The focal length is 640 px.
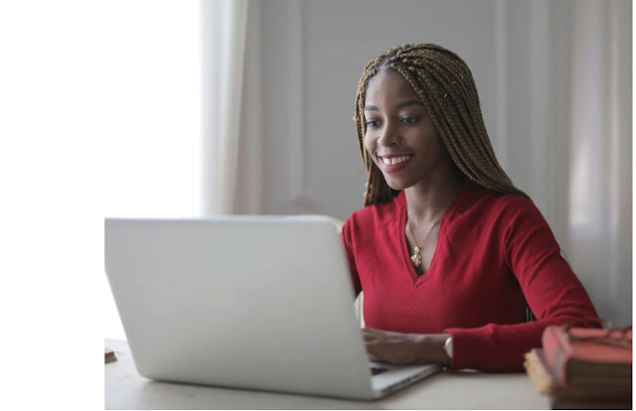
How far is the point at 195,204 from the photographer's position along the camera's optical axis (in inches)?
84.8

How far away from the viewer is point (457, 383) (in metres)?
0.84

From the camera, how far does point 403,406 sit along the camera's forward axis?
0.74m

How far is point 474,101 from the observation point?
4.35ft

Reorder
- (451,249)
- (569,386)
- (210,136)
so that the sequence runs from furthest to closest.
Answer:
(210,136) > (451,249) > (569,386)

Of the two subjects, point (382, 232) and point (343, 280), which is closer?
point (343, 280)

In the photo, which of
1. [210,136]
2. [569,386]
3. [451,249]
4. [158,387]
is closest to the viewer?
[569,386]

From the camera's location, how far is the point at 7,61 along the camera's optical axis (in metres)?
0.75

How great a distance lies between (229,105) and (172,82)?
28 centimetres

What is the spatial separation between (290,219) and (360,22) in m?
1.98

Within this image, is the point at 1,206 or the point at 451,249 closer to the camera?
the point at 1,206

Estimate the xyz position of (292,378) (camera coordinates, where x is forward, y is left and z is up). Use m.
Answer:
(0.78, 0.03, -0.21)

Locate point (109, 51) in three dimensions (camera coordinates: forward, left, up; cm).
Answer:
(185, 60, 44)

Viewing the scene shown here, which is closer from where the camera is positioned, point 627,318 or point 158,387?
point 158,387

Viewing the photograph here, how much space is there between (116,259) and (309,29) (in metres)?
1.95

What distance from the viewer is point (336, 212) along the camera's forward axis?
257 centimetres

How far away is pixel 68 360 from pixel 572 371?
56 cm

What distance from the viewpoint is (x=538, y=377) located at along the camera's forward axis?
27.1 inches

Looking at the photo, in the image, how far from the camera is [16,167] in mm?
742

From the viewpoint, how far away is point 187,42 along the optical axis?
83.4 inches

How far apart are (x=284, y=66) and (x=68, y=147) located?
1892mm

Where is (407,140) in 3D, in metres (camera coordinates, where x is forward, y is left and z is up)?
(1.32, -0.18, 0.13)

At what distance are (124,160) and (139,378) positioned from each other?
113cm
